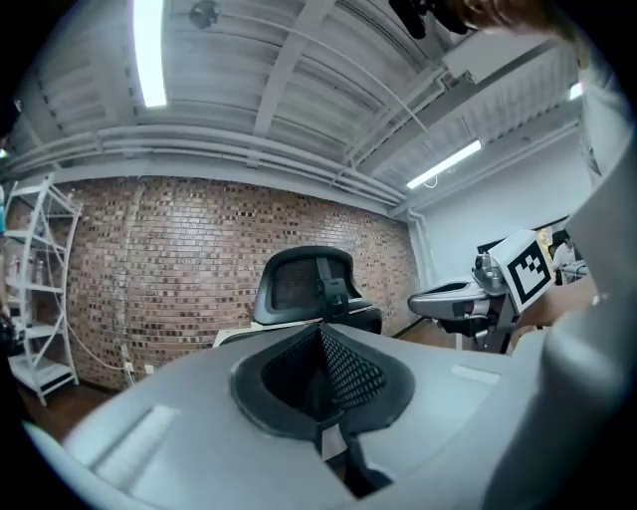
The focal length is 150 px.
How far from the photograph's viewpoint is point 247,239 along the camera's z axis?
4.829ft

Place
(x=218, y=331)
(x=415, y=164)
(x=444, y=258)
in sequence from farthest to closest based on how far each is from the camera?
(x=444, y=258)
(x=415, y=164)
(x=218, y=331)

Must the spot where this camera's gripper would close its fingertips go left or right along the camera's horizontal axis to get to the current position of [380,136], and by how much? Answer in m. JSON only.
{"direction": "right", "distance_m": 0.818}

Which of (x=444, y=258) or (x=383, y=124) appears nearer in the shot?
(x=383, y=124)

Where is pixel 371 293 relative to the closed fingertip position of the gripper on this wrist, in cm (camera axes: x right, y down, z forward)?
(79.2, 56.8, 203.8)

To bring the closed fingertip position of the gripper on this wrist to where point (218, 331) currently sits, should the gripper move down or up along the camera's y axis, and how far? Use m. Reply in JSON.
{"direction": "down", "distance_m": 0.669}

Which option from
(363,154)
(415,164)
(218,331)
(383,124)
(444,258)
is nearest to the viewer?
(218,331)

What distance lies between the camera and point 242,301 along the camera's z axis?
1.305 m

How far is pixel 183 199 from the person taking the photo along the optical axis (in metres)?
1.196

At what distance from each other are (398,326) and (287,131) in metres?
3.390

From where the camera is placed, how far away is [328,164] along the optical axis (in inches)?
66.57

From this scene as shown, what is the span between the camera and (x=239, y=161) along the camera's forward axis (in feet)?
5.222

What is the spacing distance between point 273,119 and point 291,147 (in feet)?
1.540

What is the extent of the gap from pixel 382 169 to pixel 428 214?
1.638 m

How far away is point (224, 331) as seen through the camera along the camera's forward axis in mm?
1125

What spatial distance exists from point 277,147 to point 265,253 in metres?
1.129

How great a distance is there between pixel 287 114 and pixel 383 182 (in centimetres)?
199.6

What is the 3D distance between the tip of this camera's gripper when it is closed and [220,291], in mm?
1480

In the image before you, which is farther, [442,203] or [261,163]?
[442,203]

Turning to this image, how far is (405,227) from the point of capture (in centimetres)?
325.1

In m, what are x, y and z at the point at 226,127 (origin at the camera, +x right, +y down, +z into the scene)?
(-1.087, -1.479, 1.290)

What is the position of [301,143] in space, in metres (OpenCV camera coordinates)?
(-0.234, -1.445, 1.738)

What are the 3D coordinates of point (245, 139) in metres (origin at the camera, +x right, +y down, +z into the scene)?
(-0.720, -1.105, 1.184)

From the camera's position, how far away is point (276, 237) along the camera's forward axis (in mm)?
1638

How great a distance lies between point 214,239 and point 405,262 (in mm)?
3237

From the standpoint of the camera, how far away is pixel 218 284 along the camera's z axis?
1.230 metres

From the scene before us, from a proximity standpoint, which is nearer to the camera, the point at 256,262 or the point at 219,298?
the point at 219,298
